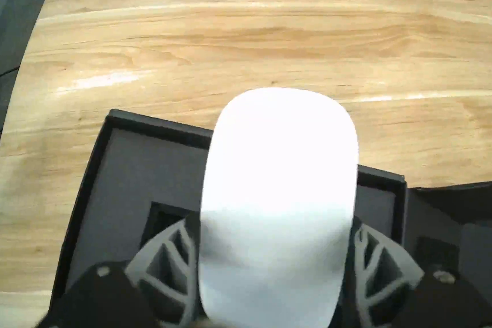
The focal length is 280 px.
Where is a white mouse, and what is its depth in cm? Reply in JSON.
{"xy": [278, 199], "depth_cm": 10.0}
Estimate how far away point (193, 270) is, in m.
0.08
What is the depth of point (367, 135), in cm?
36.9
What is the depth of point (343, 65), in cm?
39.3
